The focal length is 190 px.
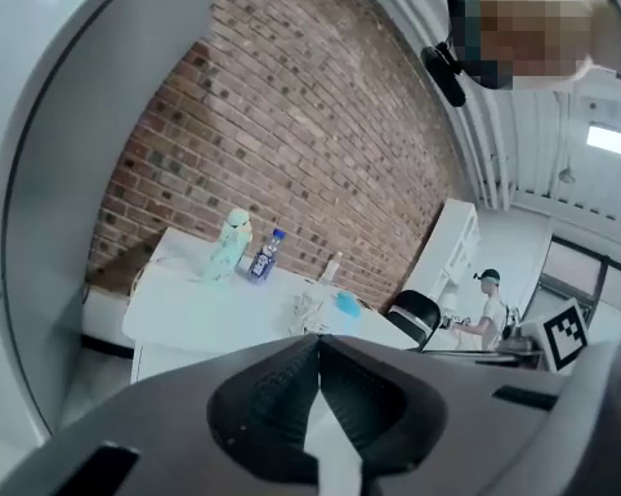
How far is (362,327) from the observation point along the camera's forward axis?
2.616 ft

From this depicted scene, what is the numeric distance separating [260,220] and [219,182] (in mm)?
251

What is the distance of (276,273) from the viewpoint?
902 mm

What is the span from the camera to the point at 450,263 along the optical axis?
4.899ft

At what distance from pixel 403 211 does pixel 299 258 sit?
908 millimetres

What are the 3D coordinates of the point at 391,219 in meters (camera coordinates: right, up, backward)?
(0.587, 0.204, -1.346)

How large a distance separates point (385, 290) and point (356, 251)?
0.633 meters

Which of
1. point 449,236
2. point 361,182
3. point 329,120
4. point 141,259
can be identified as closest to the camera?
point 141,259

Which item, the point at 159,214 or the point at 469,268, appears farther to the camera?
the point at 469,268

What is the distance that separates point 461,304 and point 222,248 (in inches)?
106.76

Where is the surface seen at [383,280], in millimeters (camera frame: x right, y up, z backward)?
(608, -273, -1564)

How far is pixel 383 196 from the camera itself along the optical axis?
1.222m

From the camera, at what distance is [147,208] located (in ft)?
2.017

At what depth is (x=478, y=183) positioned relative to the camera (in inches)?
76.18

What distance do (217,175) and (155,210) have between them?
0.284 m

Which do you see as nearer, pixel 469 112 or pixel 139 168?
pixel 139 168

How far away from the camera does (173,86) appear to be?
19.53 inches

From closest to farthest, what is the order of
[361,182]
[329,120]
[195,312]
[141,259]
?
[195,312] → [141,259] → [329,120] → [361,182]

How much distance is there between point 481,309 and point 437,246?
1.248m

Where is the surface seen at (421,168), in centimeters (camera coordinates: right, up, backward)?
(88.1, 62.6, -134.2)

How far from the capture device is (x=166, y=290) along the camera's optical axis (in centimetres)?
36.1

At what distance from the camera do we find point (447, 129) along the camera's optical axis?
1.380m
